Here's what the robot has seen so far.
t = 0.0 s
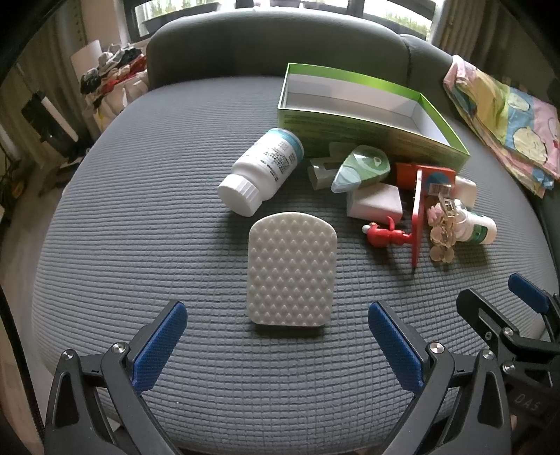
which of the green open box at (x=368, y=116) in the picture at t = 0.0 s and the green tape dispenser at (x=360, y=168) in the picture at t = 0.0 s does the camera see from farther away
the green open box
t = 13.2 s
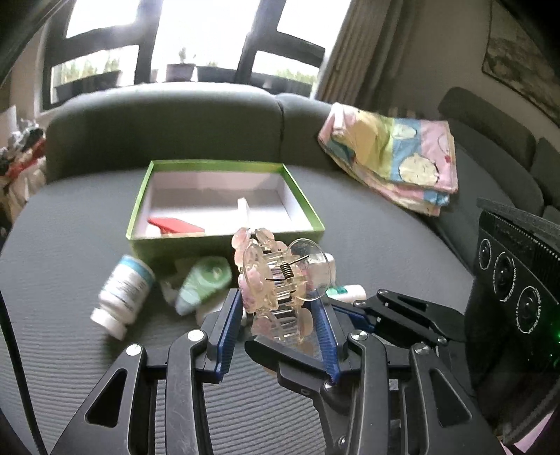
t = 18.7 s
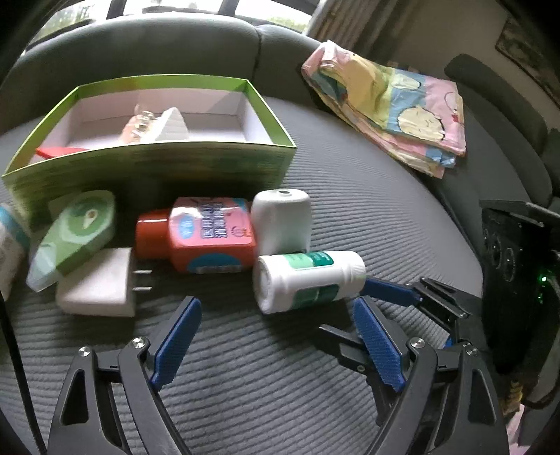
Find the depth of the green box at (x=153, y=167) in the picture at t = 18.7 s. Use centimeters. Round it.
13 centimeters
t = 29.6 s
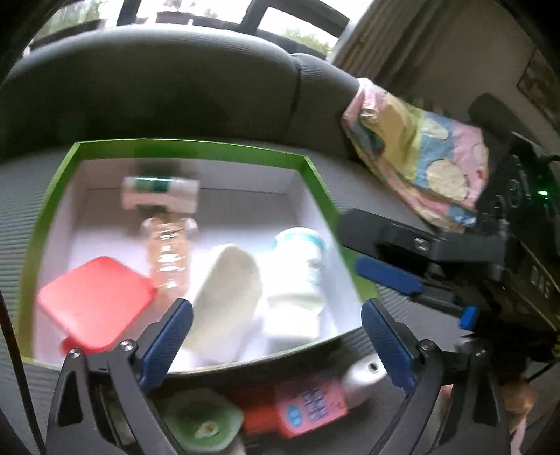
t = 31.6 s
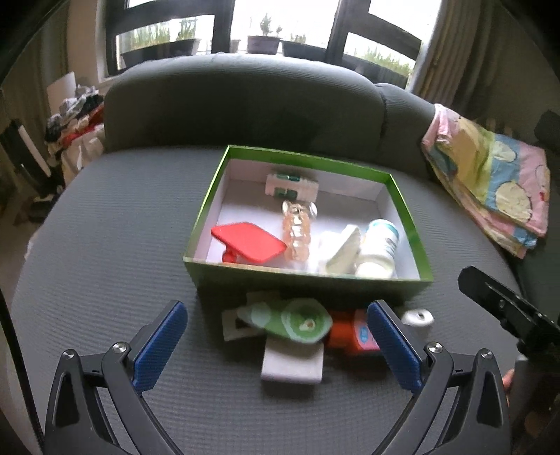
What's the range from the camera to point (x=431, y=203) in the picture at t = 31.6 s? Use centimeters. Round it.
43 centimeters
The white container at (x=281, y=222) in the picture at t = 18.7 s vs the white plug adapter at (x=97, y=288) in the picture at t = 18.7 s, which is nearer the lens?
the white plug adapter
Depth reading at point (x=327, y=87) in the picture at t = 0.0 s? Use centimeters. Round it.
34 centimeters
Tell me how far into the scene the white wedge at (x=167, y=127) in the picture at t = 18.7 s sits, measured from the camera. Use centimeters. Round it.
15 centimeters
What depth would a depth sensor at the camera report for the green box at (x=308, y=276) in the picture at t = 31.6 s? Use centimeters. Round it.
19 centimeters
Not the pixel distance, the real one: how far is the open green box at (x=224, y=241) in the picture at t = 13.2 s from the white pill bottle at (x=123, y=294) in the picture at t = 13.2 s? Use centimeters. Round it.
14 centimeters
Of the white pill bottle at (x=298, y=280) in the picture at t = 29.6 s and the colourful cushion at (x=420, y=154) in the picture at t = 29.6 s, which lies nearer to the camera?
the white pill bottle
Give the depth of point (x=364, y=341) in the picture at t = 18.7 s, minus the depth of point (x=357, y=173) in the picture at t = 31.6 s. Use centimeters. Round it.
-24 centimeters
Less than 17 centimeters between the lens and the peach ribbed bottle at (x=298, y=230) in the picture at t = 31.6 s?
no
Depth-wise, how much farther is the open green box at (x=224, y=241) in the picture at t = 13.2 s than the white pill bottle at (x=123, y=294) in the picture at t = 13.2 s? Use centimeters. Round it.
8 centimeters
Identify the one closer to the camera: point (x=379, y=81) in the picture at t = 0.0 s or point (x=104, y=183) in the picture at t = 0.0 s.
point (x=104, y=183) in the picture at t = 0.0 s
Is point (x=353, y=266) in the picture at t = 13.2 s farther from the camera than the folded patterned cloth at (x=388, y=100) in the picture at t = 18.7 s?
no
